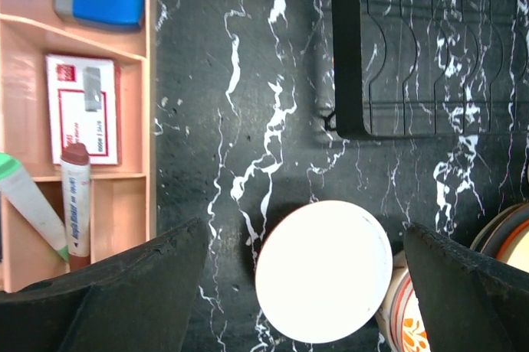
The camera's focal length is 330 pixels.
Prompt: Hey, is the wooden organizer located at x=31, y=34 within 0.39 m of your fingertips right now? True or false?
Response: True.

